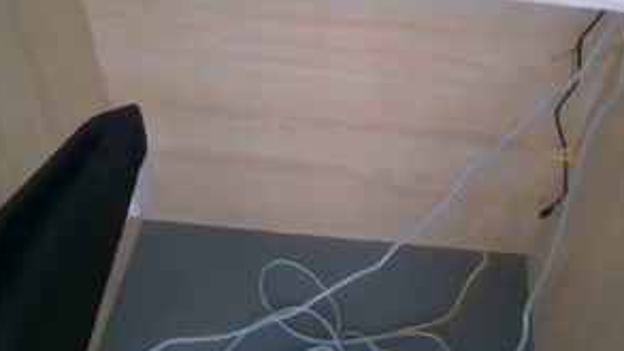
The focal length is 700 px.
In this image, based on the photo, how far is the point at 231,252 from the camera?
1330 mm

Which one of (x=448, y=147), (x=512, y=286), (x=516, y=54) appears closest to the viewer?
(x=516, y=54)

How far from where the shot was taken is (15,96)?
0.829 m

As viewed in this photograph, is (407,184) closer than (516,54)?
No

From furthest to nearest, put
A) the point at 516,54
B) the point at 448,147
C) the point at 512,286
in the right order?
the point at 512,286 > the point at 448,147 > the point at 516,54

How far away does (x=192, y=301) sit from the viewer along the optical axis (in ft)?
4.169

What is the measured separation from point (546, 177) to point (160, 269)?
2.246ft

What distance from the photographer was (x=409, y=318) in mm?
1251

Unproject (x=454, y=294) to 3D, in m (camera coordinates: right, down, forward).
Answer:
(0.256, 0.213, 1.271)

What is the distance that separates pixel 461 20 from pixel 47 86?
1.734 feet

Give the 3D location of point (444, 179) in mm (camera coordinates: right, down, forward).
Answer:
(222, 8, 1187)

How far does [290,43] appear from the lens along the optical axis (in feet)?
3.264

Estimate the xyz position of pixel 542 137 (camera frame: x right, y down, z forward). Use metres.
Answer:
(0.344, -0.056, 1.048)

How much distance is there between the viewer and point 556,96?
0.983m

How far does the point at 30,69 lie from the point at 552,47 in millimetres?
656

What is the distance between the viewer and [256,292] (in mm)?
1283

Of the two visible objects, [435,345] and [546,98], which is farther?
[435,345]

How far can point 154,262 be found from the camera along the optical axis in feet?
4.307

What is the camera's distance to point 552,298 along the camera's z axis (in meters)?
1.138

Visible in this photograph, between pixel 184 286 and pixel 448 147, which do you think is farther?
pixel 184 286

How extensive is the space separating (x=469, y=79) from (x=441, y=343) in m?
0.473

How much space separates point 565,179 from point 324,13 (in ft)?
1.423

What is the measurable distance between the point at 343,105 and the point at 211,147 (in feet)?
0.787
